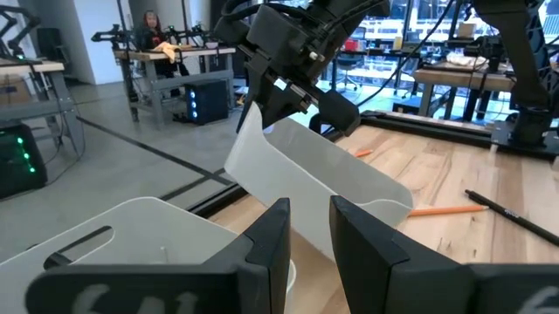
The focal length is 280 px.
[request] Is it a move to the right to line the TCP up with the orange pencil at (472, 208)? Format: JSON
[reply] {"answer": true}
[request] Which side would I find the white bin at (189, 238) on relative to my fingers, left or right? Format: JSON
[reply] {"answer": "left"}
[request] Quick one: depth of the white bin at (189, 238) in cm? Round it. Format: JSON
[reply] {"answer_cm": 28}
